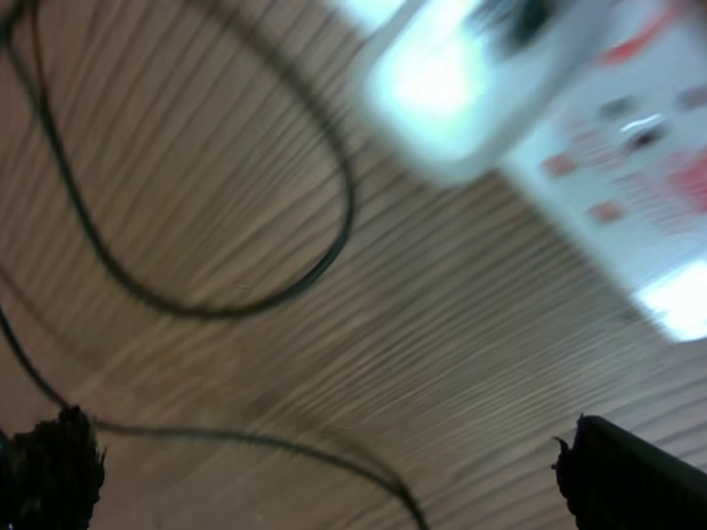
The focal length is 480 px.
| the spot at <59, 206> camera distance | 25.5 cm |
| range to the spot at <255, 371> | 26.3 cm |
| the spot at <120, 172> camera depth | 23.6 cm |
